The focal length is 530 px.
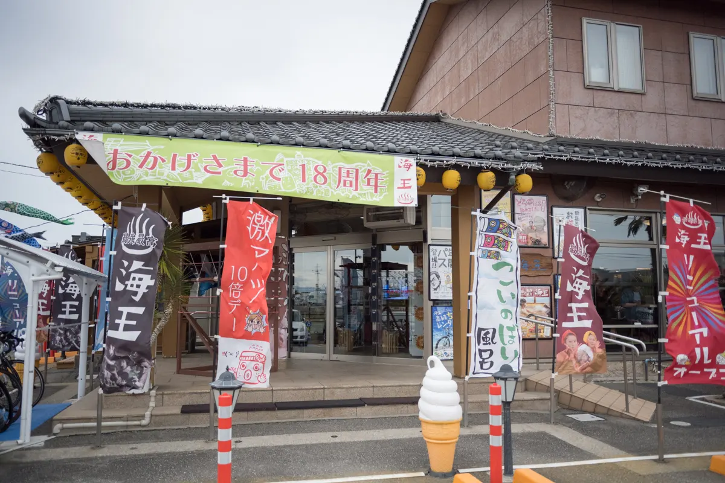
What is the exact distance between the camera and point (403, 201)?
7332 mm

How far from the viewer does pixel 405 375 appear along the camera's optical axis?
8867 mm

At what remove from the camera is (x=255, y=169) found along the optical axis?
6895 millimetres

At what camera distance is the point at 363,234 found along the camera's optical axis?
11.0 meters

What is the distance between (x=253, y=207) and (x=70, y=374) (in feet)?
26.1

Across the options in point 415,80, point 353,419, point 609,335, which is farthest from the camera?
point 415,80

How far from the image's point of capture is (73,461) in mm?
5496

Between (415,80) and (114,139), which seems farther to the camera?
(415,80)

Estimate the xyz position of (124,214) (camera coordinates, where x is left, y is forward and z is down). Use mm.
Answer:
(2781, 6145, -321)

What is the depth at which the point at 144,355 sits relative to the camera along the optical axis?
5.98 metres

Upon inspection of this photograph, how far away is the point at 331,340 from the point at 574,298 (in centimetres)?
586

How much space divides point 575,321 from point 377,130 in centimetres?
551

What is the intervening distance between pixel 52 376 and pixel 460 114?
11.9m

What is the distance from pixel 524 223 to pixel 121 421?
7.64 m

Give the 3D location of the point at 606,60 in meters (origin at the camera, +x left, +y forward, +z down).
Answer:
(-5.18, 11.16, -3.83)

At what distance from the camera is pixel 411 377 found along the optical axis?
28.4ft

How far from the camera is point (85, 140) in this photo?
6418 mm

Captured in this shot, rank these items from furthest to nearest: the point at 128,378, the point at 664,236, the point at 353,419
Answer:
the point at 664,236
the point at 353,419
the point at 128,378

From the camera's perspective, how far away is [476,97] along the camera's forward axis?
45.2ft

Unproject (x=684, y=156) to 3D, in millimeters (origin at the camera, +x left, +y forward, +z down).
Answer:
(-6176, 10109, -1629)

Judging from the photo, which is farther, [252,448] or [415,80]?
[415,80]

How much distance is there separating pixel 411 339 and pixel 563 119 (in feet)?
18.0

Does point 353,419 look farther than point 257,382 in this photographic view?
Yes
